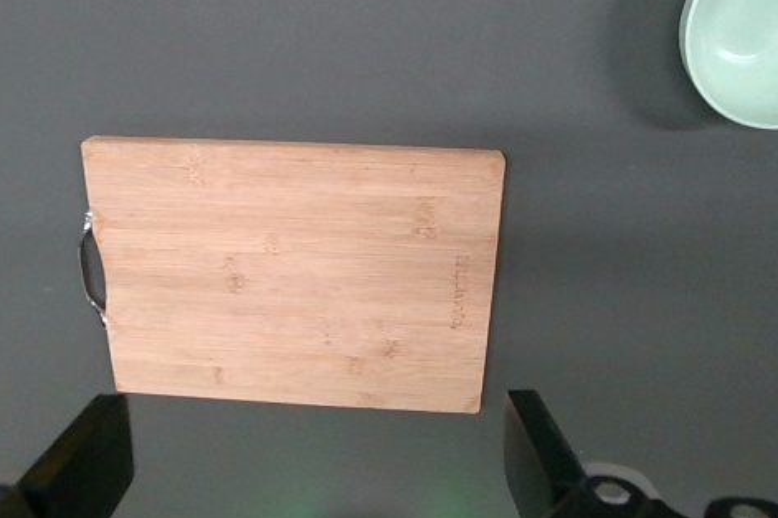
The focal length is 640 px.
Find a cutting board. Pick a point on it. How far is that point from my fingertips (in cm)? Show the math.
Where the fingertips would meet: pixel (319, 433), depth ≈ 16.4 cm
Cutting board: pixel (309, 274), depth ≈ 52.7 cm
Ahead = object depth − fingertip depth = 52.7 − 16.4 = 36.3 cm
Right of the fingertips ≈ -3.1 cm
Down from the fingertips ≈ 0.6 cm
Straight-line distance = √(ahead² + right² + down²) = √(36.3² + (-3.1)² + 0.6²) = 36.4 cm
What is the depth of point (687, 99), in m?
0.471
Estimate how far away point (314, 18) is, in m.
0.470
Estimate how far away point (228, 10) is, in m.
0.472
